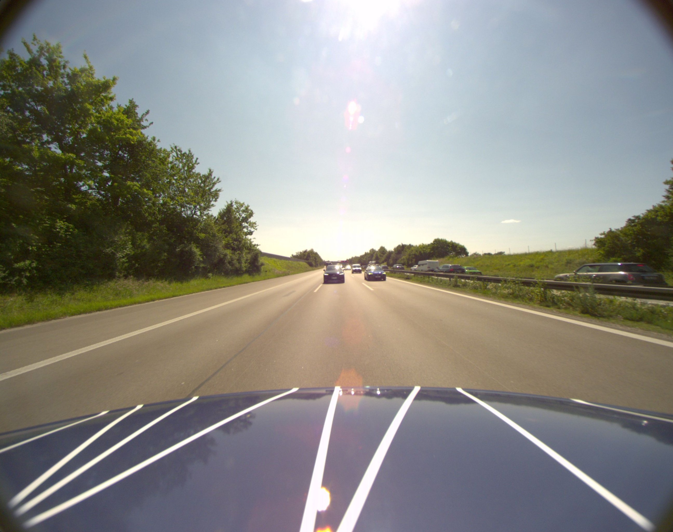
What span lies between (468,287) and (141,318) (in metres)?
15.8

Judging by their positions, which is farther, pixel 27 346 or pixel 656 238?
pixel 656 238

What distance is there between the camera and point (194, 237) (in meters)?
23.1

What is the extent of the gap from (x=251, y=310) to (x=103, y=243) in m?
11.8

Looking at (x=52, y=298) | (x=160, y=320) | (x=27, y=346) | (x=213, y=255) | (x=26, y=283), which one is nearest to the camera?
(x=27, y=346)

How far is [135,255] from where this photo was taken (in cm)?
1659

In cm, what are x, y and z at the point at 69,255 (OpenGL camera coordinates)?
(-1379, 69, -1214)

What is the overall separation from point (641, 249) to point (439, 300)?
97.4 ft

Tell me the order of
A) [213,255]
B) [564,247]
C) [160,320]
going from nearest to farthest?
1. [160,320]
2. [213,255]
3. [564,247]

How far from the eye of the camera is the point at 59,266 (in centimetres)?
1197

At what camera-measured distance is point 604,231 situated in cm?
2935

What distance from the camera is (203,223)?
89.7ft

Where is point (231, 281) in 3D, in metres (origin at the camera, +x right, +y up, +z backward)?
(-11.94, -1.47, -26.68)

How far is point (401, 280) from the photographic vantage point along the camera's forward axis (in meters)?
21.9

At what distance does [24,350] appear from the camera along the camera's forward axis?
17.5ft

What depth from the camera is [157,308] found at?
34.8ft

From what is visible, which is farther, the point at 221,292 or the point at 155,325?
the point at 221,292

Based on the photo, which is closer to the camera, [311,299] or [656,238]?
[311,299]

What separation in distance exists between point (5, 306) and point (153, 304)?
15.2ft

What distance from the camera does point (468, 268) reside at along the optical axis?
74.2 feet

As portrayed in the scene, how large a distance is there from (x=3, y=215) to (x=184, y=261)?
12.1 metres

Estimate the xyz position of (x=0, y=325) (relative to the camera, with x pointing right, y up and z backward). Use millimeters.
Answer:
(-9849, -1669, -6904)

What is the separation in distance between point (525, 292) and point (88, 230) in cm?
2249
